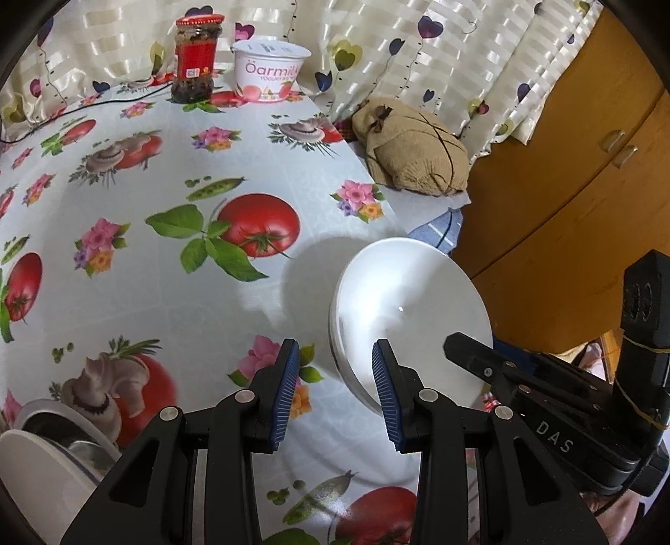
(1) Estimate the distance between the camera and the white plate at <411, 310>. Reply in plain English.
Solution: Looking through the camera, the white plate at <411, 310> is about 18.2 centimeters away.
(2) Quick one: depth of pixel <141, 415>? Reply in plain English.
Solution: Measured from the camera, pixel <141, 415> is 11.0 centimeters away.
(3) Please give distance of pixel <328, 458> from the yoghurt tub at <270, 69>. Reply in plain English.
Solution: Measured point to point, pixel <328, 458> and the yoghurt tub at <270, 69> are 41.6 centimeters apart.
